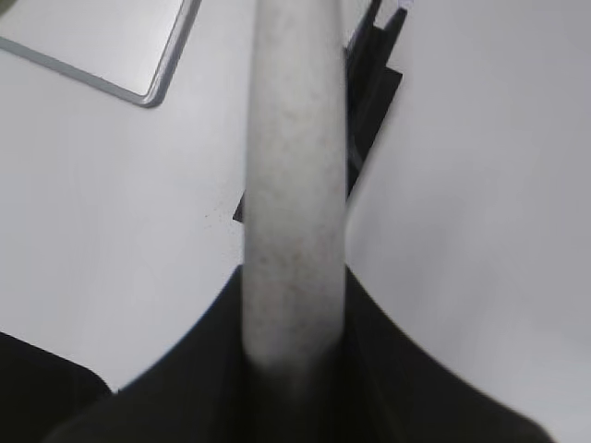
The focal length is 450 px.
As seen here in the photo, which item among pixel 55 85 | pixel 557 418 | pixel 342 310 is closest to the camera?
pixel 342 310

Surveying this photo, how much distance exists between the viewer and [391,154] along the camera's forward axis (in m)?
0.361

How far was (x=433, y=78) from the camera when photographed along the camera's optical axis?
0.354 meters

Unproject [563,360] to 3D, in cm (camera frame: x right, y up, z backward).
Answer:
(22.3, -13.1, -38.3)

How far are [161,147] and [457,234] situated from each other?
0.247m

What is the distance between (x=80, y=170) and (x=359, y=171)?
0.219m

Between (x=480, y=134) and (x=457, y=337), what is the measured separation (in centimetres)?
16.7

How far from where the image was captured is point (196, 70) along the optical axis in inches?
13.78

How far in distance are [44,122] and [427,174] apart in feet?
0.986

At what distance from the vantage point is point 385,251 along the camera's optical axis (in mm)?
369

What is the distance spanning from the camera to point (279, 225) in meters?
0.083

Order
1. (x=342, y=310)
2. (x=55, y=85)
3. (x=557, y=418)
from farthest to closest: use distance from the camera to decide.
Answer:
(x=557, y=418) → (x=55, y=85) → (x=342, y=310)

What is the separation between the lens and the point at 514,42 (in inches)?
13.87

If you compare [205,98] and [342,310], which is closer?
[342,310]

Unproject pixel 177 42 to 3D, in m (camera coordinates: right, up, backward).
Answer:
(-0.090, 0.122, -0.344)

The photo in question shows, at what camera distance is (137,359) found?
14.70 inches

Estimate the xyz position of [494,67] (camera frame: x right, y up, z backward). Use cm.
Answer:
(15.3, 10.6, -35.4)

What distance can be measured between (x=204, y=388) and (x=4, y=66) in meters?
0.372

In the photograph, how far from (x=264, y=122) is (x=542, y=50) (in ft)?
1.145

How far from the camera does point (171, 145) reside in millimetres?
356

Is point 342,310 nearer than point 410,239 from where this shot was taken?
Yes

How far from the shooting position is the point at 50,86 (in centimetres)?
34.8
